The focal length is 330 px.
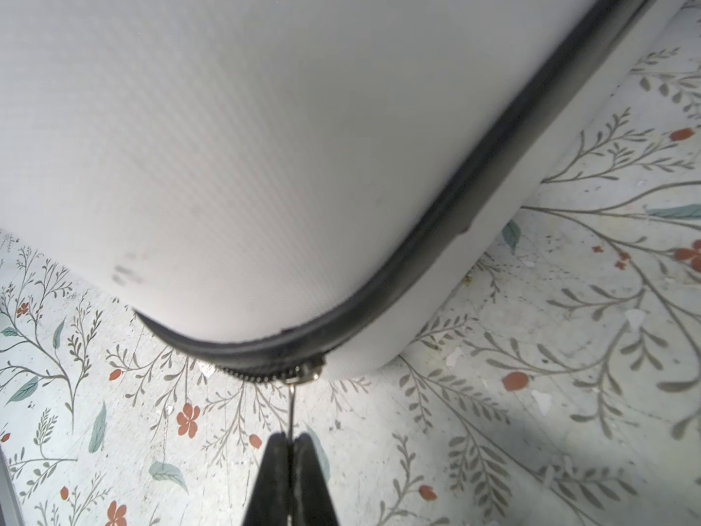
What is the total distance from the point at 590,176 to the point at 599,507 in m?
0.147

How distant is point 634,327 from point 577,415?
0.044 m

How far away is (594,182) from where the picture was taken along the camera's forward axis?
0.201 meters

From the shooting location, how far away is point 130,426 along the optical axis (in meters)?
0.190

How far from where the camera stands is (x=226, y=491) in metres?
0.162

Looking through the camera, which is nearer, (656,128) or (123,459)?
(123,459)

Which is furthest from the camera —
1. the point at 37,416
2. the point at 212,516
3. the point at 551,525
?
the point at 37,416

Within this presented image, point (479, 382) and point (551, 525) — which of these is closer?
point (551, 525)

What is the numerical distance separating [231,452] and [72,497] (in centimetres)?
11.5

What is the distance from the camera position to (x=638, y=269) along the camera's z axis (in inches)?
6.91

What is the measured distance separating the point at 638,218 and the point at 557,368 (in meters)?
0.083

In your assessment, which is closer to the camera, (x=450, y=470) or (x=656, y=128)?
(x=450, y=470)

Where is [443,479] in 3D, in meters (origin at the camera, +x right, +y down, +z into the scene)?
(0.038, 0.087, 0.149)

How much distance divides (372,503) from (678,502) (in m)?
0.106

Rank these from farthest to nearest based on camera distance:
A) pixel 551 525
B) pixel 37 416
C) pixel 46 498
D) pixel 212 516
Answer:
pixel 37 416, pixel 46 498, pixel 212 516, pixel 551 525

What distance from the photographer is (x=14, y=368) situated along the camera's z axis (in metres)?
0.238

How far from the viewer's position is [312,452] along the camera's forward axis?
0.083 m

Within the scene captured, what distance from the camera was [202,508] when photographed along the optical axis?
0.526 feet

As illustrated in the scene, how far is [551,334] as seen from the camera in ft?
0.556

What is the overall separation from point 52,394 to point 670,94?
1.449 feet

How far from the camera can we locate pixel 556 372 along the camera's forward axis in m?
0.161

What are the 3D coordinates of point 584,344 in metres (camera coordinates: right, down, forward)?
(0.100, 0.034, 0.165)

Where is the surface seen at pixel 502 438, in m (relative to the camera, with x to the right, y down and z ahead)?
(0.063, 0.070, 0.153)
